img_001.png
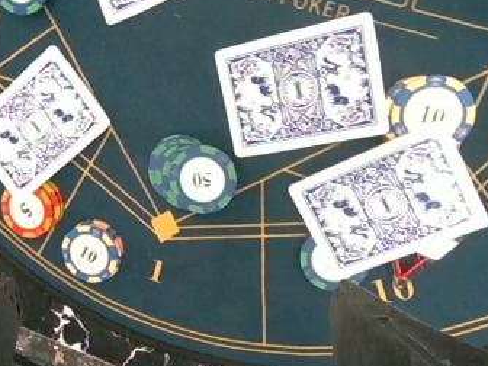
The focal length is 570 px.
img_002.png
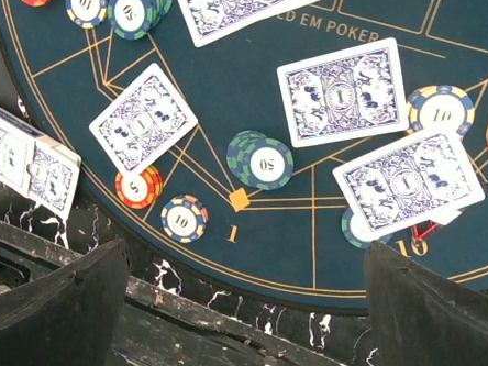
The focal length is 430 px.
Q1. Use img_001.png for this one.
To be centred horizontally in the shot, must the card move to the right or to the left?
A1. Right

